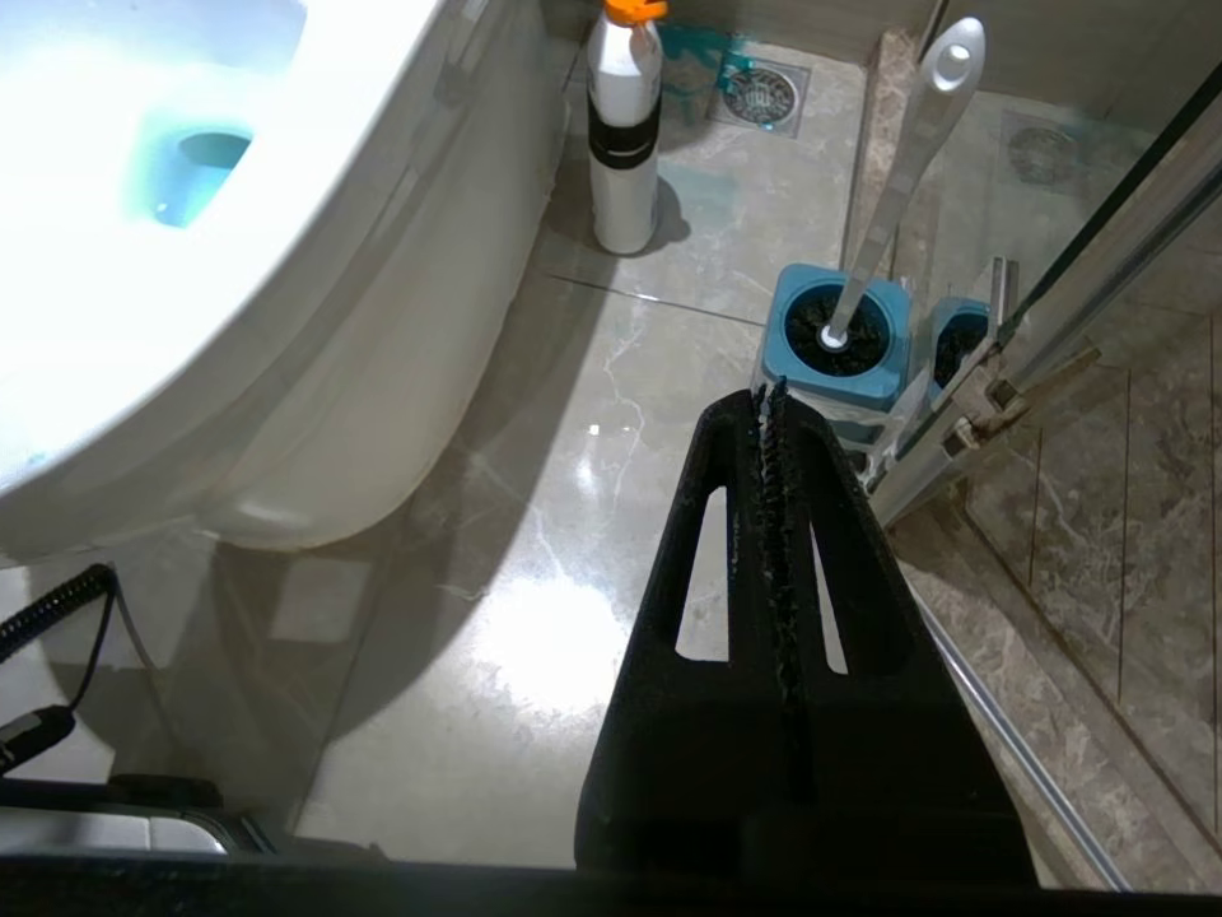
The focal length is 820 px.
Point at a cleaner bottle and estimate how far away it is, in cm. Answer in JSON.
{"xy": [626, 49], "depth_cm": 59.8}
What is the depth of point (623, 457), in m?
0.74
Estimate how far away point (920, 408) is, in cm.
54.5
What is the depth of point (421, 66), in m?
0.39
